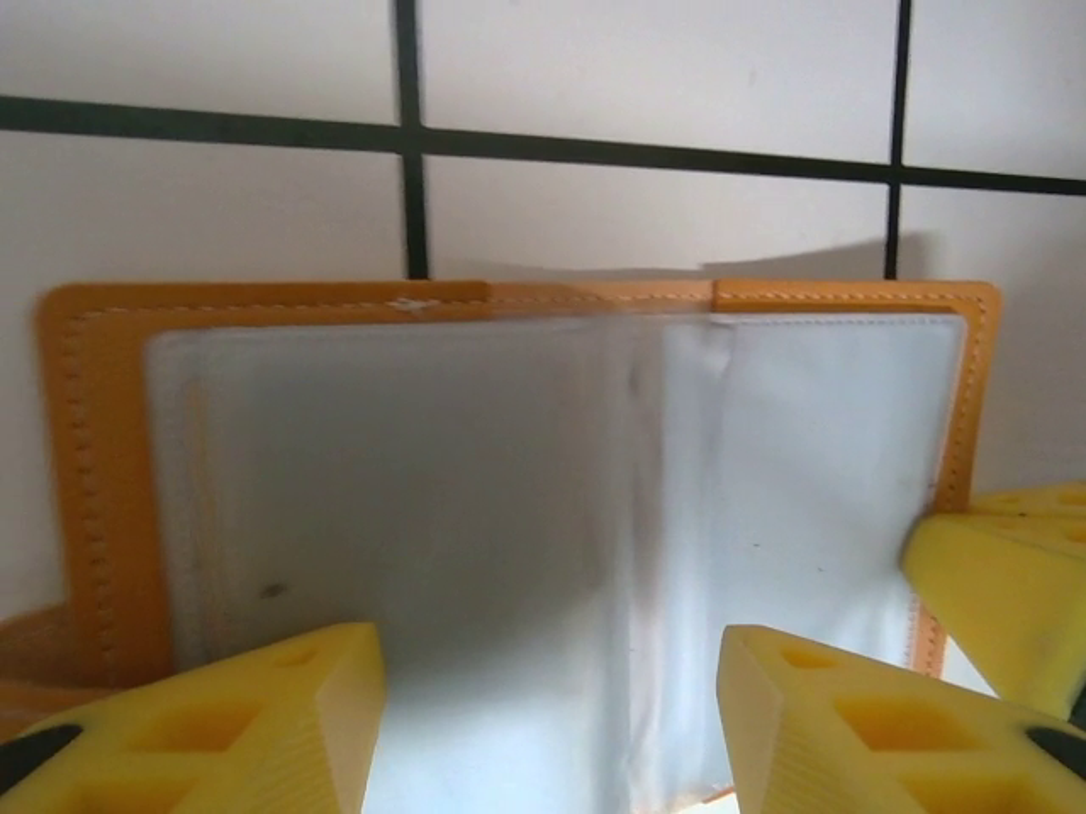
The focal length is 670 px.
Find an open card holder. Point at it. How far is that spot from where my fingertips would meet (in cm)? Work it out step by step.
Where the fingertips would meet: pixel (549, 655), depth ~ 9.4 cm
Open card holder: pixel (508, 492), depth ~ 9.7 cm
Forward = object depth - fingertip depth = 9.7 - 9.4 = 0.3 cm
Right of the fingertips ~ -0.6 cm
Down from the fingertips ~ -2.2 cm
Distance = sqrt(forward**2 + right**2 + down**2) = sqrt(0.3**2 + (-0.6)**2 + (-2.2)**2) = 2.3 cm
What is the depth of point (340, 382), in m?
0.087
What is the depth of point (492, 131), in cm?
10.2
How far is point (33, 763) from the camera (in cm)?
5.9
